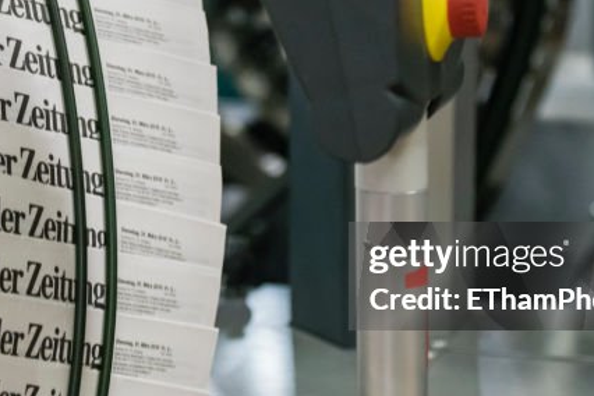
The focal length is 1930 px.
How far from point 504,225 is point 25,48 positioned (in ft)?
2.19

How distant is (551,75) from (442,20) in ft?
5.21

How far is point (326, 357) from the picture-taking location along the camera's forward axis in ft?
5.93

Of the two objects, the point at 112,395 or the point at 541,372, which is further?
the point at 541,372

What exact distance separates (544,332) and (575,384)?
0.16 metres

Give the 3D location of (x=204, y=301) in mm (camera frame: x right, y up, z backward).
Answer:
(-68, -76, -1415)

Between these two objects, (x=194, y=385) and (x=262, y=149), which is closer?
(x=194, y=385)

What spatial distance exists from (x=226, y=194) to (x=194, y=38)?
178cm

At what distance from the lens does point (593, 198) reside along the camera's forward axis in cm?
291

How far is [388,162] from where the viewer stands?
118 centimetres

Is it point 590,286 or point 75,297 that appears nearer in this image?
point 75,297

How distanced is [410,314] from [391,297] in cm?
2

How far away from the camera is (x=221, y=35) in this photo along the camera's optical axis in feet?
10.1

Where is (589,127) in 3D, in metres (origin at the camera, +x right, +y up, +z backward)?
(0.43, 0.11, -2.89)

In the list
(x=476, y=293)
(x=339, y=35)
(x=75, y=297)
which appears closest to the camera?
(x=339, y=35)

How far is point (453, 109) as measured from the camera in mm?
1834

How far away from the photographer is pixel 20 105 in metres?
1.31

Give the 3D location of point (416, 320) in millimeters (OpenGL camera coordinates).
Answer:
(74, -76, -1215)

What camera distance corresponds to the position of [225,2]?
3.05 metres

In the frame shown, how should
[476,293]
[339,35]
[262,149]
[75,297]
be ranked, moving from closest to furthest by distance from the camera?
1. [339,35]
2. [75,297]
3. [476,293]
4. [262,149]

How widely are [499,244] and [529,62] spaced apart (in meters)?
0.97

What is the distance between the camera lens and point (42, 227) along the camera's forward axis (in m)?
1.33

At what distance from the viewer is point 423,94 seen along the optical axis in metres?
1.16
